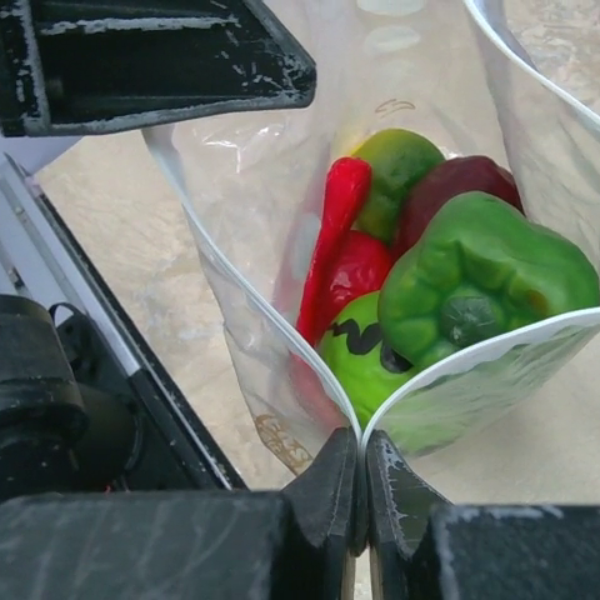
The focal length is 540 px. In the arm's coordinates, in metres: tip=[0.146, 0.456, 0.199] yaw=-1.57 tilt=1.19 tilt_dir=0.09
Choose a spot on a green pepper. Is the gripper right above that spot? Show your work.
Green pepper: pixel (483, 281)
Going straight down, the gripper lands at: (429, 507)
Error right in the image ≈ 0.037 m
Error up in the image ≈ 0.055 m
Image right, in the arm's axes = (cos(yaw), sin(yaw)) = (cos(-1.57), sin(-1.57)) = (0.001, -1.000)
Image up, in the arm's axes = (-sin(yaw), cos(yaw)) = (1.000, 0.001)
Move = error right * image right + error up * image up = 0.037 * (0.001, -1.000) + 0.055 * (1.000, 0.001) = (0.055, -0.037) m
New position = tip + move = (0.146, 0.456) + (0.055, -0.037) = (0.201, 0.419) m
Distance to move = sqrt(0.055^2 + (-0.037)^2) = 0.066 m
Lined up (within 0.02 m)? 0.066 >= 0.02, so no
